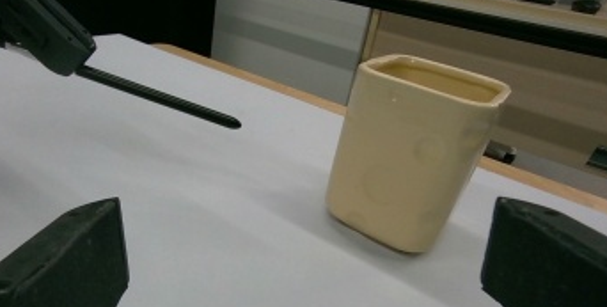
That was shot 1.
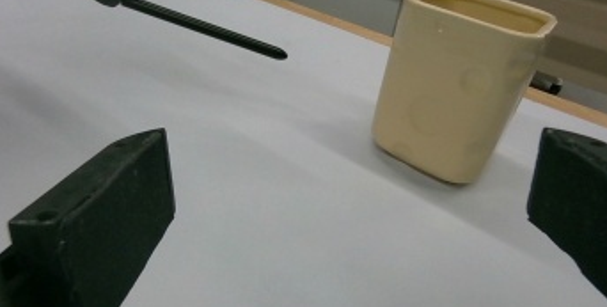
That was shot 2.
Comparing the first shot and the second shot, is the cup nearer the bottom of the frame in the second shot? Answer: No
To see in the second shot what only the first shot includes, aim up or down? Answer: Up
